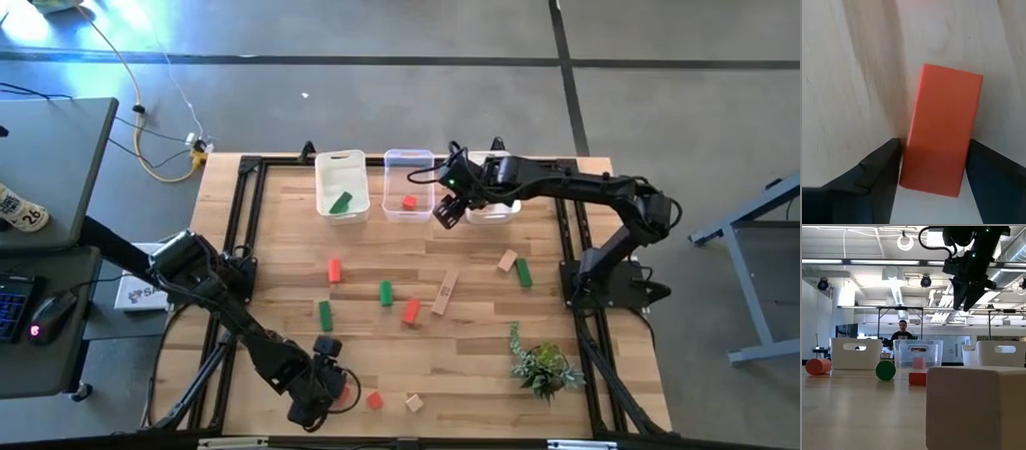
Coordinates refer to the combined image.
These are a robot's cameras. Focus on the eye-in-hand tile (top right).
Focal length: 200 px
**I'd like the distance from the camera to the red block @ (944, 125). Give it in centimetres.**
Depth: 9.2 centimetres.

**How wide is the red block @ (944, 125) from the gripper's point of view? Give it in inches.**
1.1 inches, roughly.

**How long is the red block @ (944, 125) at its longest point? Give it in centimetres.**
It's about 5.8 centimetres long.

